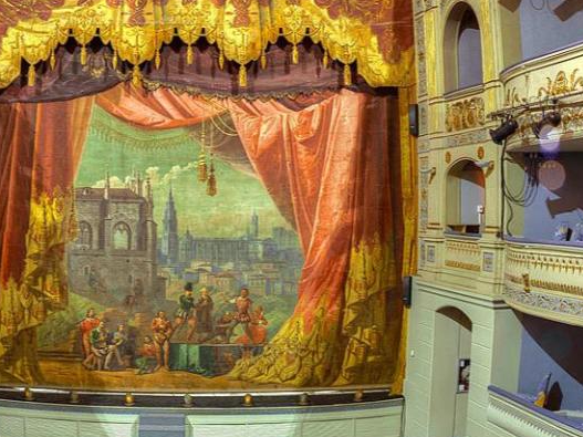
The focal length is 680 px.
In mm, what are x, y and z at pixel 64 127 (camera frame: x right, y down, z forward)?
(-5493, -2199, 15795)

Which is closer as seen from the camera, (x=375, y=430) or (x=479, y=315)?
(x=479, y=315)

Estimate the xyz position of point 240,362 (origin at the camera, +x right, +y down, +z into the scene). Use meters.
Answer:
(-1.25, 3.45, 16.44)

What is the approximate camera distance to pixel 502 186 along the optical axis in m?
13.8

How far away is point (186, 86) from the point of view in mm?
16403

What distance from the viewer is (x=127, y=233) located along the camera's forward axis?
52.8 ft

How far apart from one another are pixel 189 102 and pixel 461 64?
6.33m

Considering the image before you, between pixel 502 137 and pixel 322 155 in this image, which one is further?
pixel 322 155

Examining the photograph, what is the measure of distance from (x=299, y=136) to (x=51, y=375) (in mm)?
8352

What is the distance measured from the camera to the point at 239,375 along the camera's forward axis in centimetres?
1645

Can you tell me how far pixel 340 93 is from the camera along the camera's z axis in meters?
16.8

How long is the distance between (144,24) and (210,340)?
778cm

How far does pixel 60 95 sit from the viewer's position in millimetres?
15789

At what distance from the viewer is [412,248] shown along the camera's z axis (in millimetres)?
16944

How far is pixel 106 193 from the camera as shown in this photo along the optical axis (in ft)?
52.6

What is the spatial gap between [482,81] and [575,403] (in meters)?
6.56

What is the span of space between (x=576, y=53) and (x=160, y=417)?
37.3 ft

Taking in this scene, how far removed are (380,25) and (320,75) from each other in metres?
1.82

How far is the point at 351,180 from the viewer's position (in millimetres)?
16809

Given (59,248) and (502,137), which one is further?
(59,248)

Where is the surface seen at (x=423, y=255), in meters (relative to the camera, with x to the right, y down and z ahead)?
(3.03, 0.84, 16.64)
